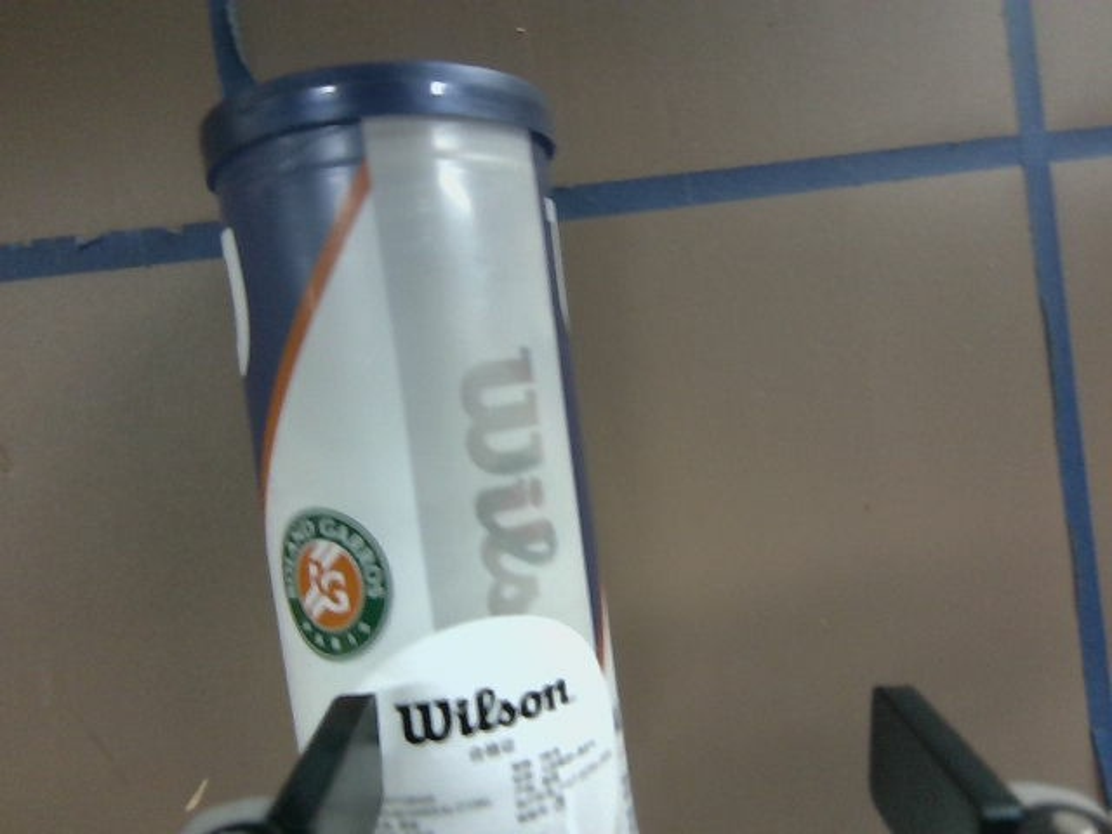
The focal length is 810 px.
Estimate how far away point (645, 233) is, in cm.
23.1
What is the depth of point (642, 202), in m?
0.231
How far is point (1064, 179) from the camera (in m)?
0.254
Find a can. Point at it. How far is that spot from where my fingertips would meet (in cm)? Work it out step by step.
Where the fingertips would meet: at (619, 710), depth ≈ 16.0 cm
Can: at (391, 247), depth ≈ 14.4 cm
Forward = object depth - fingertip depth = 14.4 - 16.0 = -1.6 cm
Right of the fingertips ≈ -4.2 cm
Down from the fingertips ≈ -8.9 cm
Total distance = sqrt(forward^2 + right^2 + down^2) = sqrt((-1.6)^2 + (-4.2)^2 + (-8.9)^2) = 10.0 cm
